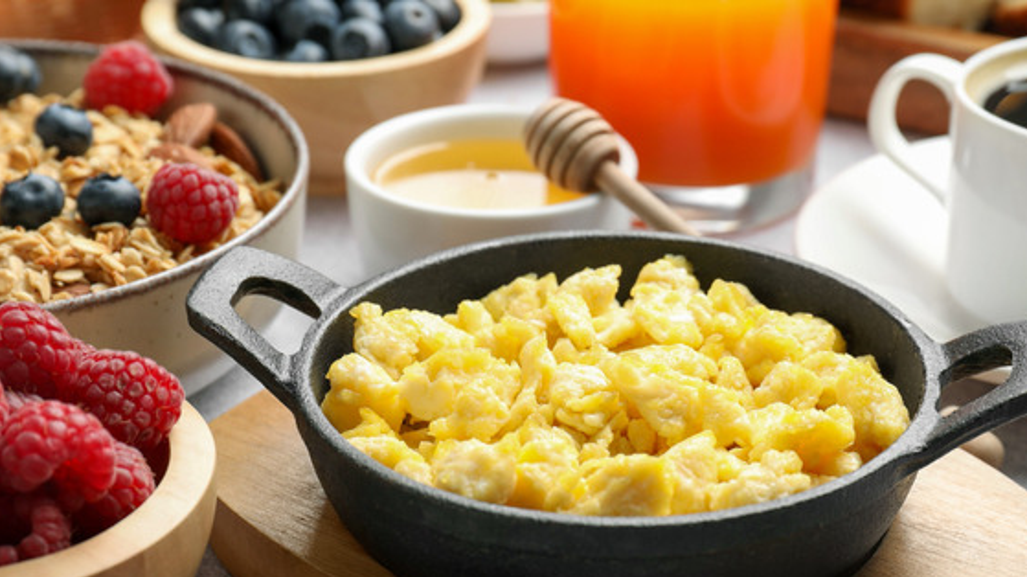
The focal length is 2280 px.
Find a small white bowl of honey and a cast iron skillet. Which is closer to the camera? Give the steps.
Small white bowl of honey: at (460, 184), depth: about 69.3 cm
Cast iron skillet: at (621, 548), depth: about 48.8 cm
Compare the depths: 48.8 < 69.3
Closer: cast iron skillet
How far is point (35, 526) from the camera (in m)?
0.49
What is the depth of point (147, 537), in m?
0.49
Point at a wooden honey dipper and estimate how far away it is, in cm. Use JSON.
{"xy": [590, 160], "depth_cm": 65.7}
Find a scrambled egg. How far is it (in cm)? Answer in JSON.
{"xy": [614, 394], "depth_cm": 53.5}
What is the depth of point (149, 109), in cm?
69.0
